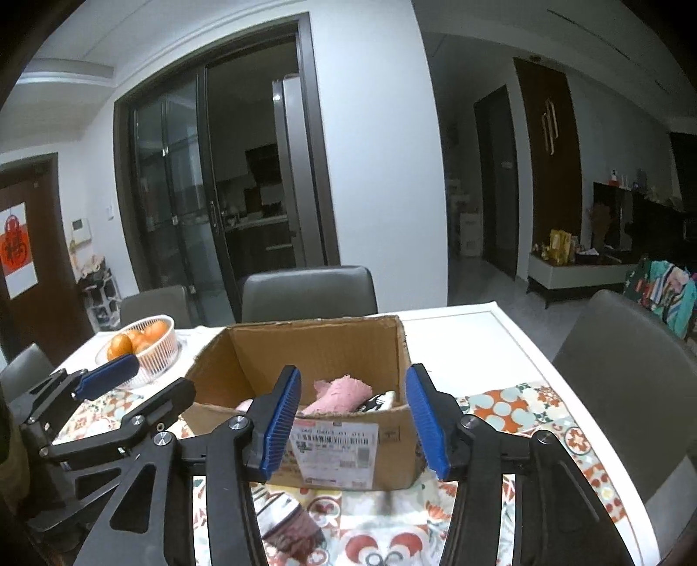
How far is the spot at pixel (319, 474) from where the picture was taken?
0.230 m.
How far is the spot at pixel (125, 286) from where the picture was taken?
1.555 m.
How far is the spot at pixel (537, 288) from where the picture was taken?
2.063 m.
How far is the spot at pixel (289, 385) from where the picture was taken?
0.103 m.
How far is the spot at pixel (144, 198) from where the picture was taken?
1.408 m.
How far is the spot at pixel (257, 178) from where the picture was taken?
3.209 m.
